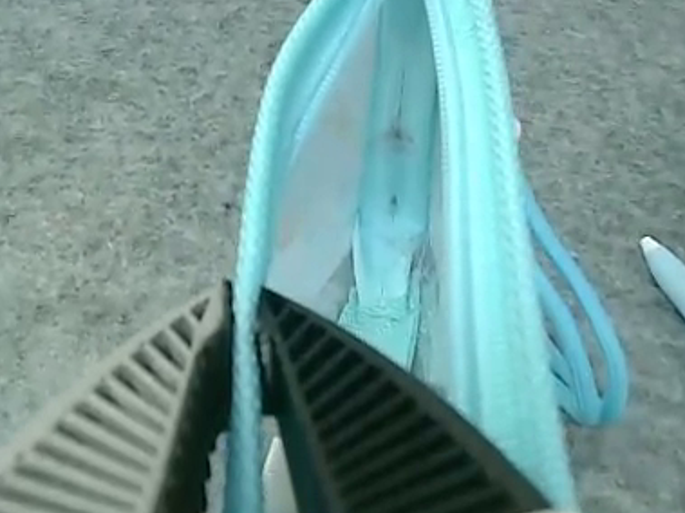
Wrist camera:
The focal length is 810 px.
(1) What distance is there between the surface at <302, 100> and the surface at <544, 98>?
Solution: 12.7 inches
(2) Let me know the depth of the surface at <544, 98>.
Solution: 17.9 inches
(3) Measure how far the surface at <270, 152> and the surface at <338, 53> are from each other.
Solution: 1.2 inches
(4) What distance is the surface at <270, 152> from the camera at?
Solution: 5.8 inches
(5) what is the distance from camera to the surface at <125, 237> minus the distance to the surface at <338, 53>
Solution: 7.7 inches
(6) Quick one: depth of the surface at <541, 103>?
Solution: 17.7 inches
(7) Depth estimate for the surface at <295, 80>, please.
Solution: 6.2 inches
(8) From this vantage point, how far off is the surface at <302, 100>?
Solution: 6.3 inches
